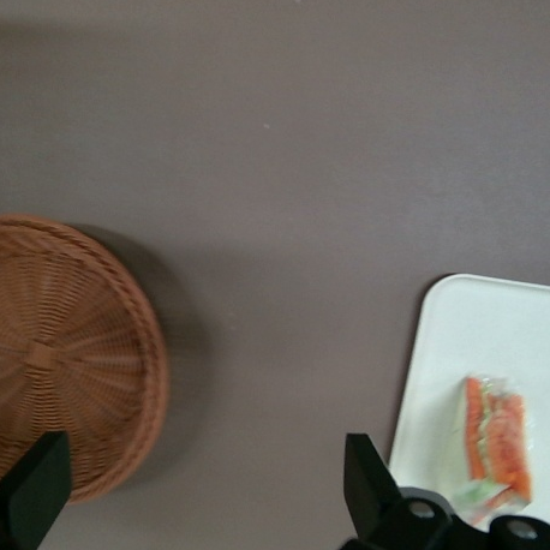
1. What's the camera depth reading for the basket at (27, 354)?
That's 0.489 m.
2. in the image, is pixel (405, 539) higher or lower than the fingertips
Pixel (405, 539) is lower in the image.
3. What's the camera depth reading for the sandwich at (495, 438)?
That's 0.382 m.
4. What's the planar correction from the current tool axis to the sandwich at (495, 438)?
Move the gripper 0.219 m right and 0.107 m down.
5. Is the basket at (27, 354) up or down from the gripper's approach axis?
In the gripper's own frame, the vertical direction toward the basket at (27, 354) is down.
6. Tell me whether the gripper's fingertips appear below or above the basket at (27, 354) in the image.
In the image, the gripper's fingertips are below the basket at (27, 354).
